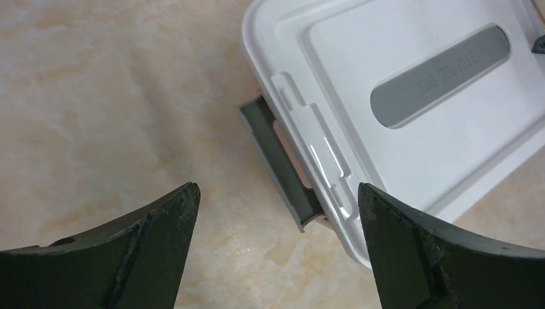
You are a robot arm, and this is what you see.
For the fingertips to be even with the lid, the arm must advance 9.5cm.
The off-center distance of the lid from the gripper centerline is 9.4cm to the right.
